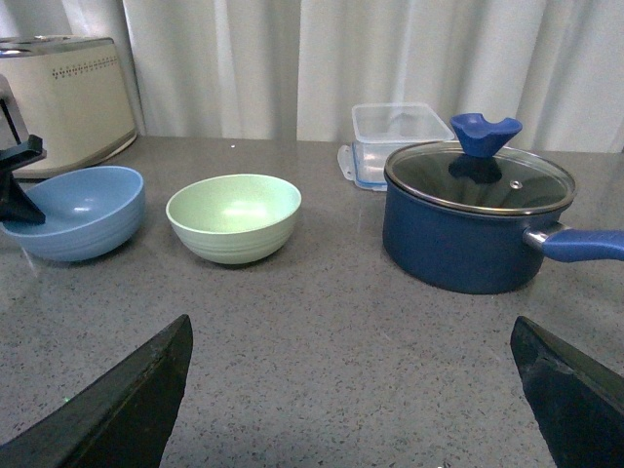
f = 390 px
Measured only along the gripper's pointing direction, how far away from the fingertips is the green bowl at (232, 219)? Reply in plain English.
The green bowl lies ahead of the gripper tips, along the gripper axis, by 31.8 cm.
The green bowl sideways from the fingers: how far? Reply in plain English.
To be in line with the green bowl, the fingertips should slide 10.0 cm left.
